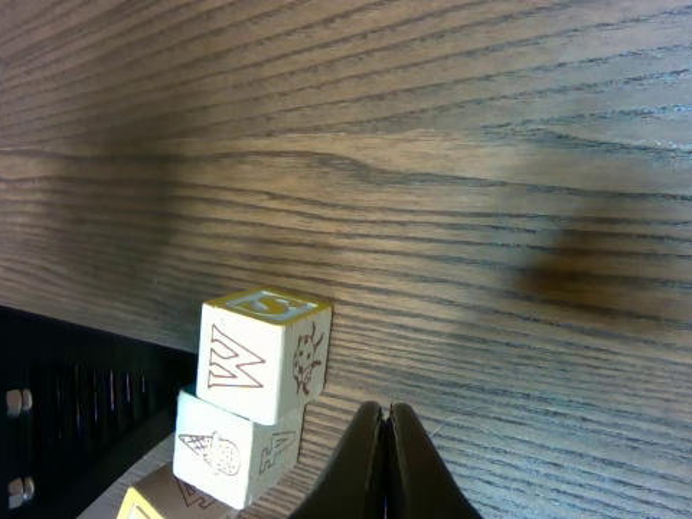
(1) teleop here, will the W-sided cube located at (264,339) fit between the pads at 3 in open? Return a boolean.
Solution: True
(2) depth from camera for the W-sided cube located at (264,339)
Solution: 13.0 cm.
